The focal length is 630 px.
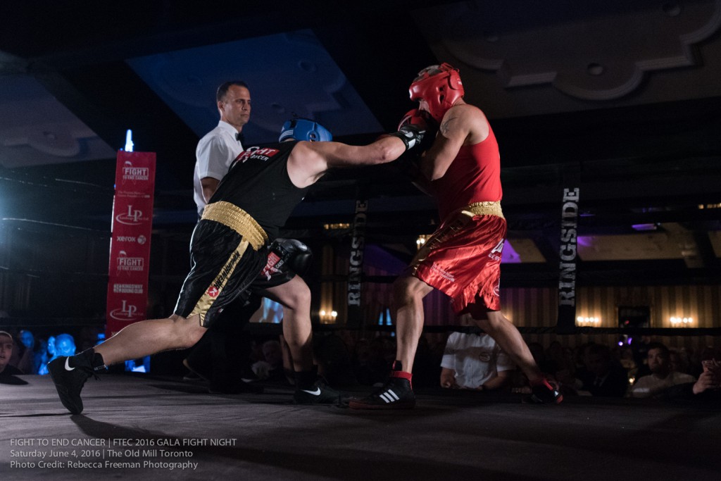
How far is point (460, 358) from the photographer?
399 centimetres

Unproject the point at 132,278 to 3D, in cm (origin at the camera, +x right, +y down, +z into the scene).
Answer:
(-162, 27, 445)

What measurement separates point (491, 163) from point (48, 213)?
220 inches

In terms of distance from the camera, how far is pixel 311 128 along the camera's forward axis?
2.56 meters

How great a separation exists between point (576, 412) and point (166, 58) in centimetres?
392

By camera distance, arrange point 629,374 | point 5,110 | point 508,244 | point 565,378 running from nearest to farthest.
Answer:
1. point 565,378
2. point 5,110
3. point 629,374
4. point 508,244

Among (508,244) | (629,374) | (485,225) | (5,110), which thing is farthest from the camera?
(508,244)

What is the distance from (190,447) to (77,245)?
8.01 metres

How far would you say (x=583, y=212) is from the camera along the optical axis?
14.0ft

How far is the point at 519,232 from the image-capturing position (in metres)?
9.77

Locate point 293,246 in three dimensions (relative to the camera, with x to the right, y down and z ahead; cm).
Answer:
(-27, 2, 251)

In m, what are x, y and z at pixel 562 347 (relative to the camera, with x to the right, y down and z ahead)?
(1.88, 1.00, 5.83)

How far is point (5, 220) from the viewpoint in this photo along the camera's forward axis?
4.34 meters

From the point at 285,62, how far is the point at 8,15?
1864 mm

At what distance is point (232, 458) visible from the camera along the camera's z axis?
1.22 metres

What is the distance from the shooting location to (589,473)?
3.83 ft

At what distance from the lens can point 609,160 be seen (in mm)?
4242

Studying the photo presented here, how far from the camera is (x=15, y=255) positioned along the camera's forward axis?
7.58 metres

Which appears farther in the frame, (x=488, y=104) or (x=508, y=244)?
(x=508, y=244)

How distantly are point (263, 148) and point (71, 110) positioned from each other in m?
3.68

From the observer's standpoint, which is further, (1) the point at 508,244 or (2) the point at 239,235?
(1) the point at 508,244

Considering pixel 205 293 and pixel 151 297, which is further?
pixel 151 297

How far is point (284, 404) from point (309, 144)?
1009 millimetres
